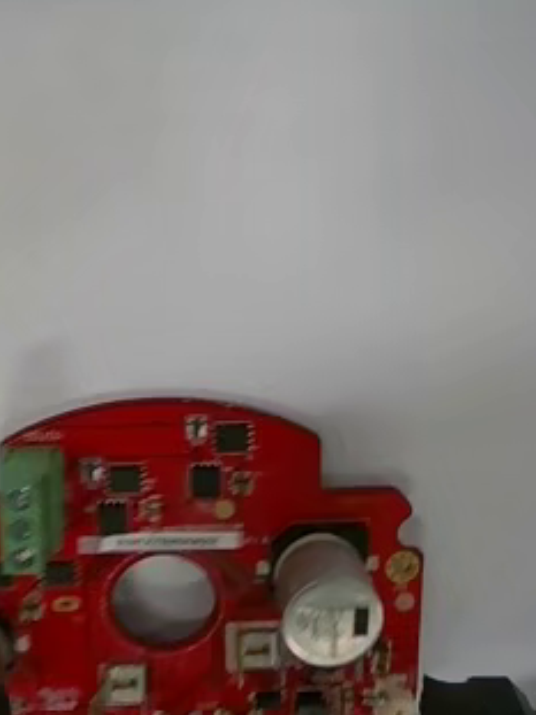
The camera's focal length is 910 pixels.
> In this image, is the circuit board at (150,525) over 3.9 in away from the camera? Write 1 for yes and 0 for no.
1
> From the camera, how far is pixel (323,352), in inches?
Approx. 5.9 in
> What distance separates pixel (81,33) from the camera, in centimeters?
Approx. 12.5 cm
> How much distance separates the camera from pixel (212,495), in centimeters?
Approx. 15.4 cm
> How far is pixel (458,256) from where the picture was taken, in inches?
Approx. 5.7 in
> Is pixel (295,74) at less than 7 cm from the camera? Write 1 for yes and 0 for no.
0
